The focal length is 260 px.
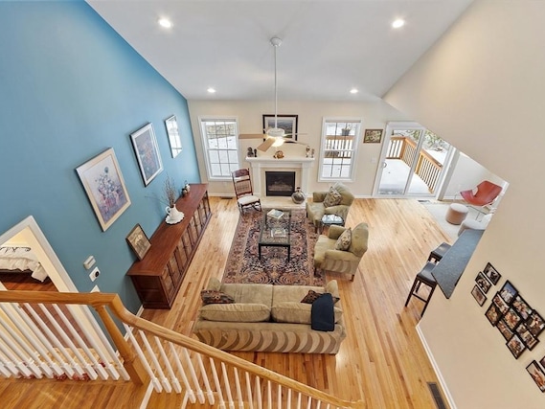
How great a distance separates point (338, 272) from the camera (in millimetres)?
4943

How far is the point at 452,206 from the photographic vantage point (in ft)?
20.4

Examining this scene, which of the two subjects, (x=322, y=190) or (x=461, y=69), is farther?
(x=322, y=190)

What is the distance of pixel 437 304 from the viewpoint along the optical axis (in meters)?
3.42

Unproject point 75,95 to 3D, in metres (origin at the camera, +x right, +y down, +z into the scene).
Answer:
(-2.30, -1.28, 3.10)

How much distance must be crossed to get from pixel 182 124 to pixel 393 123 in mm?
5210

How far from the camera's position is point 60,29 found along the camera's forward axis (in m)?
2.91

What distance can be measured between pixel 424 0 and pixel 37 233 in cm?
479

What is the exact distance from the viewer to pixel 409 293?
13.7ft

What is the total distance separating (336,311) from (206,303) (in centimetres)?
172

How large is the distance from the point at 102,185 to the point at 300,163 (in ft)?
15.0

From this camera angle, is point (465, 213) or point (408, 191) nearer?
point (465, 213)

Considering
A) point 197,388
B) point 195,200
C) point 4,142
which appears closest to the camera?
point 197,388

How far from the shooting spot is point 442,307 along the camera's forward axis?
3.29 meters

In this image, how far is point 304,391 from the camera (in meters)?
1.85

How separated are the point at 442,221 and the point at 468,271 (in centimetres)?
407

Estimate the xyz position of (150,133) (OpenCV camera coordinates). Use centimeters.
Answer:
(-218, -128, 472)

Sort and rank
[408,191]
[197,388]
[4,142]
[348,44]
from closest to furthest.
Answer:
1. [197,388]
2. [4,142]
3. [348,44]
4. [408,191]

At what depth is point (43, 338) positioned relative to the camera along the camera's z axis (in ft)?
5.70

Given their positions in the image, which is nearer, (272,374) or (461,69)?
(272,374)

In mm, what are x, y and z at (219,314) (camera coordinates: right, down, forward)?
(-664, 1405, 3308)

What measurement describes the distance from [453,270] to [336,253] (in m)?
1.73

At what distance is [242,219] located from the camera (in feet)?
21.8
